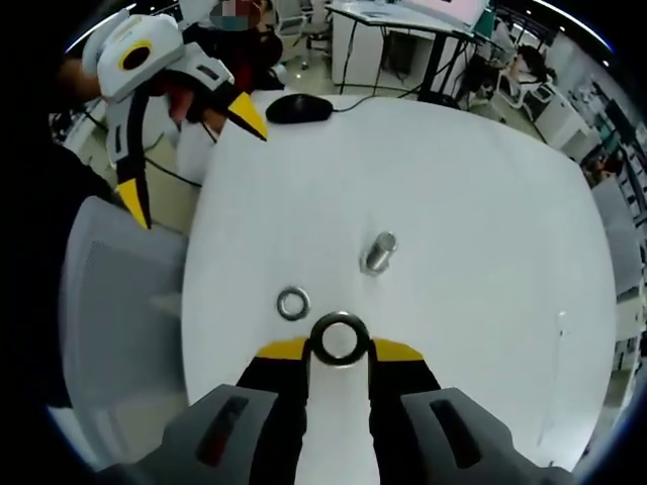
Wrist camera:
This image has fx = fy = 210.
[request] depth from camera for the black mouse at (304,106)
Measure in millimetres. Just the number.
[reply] 285
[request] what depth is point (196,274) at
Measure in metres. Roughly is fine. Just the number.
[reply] 0.23
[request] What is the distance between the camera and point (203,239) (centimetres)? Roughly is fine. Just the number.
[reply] 24
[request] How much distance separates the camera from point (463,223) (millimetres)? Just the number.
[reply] 246
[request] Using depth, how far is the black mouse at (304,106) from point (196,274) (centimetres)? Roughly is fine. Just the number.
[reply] 29
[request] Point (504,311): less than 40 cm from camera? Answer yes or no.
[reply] Yes.
